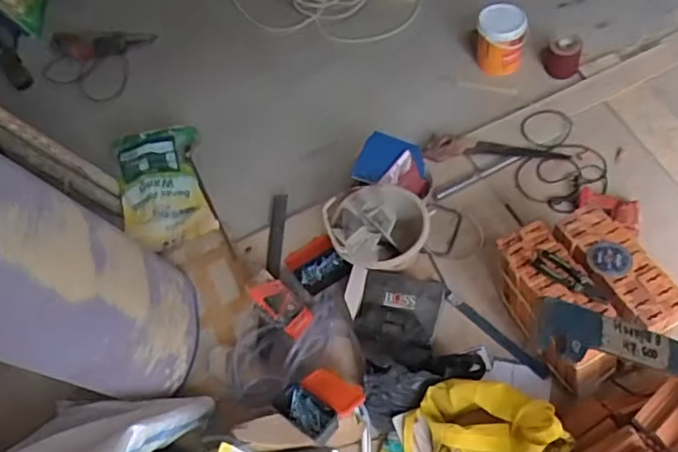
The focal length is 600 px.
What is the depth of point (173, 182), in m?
1.72
